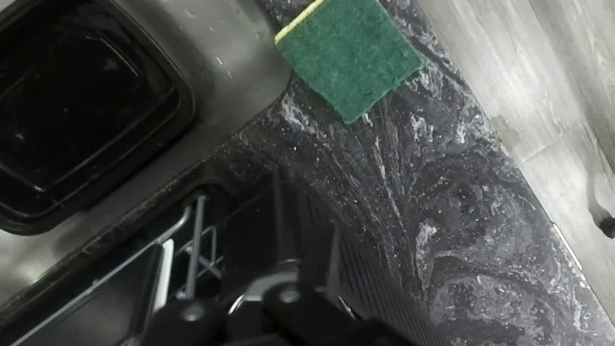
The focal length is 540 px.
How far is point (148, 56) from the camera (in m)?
0.476
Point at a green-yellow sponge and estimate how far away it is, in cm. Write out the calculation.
Position in the image: (352, 48)
Edge pixels: (309, 5), (387, 93)
Size in pixels = √((387 - 309)² + (93 - 5)²) = 118 px
Physical size ≈ 7.8 cm
Distance = focal length × physical size / size in pixels = 540 × 7.8 / 118 = 35.7 cm
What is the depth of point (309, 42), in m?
0.353
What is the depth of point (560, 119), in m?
1.532
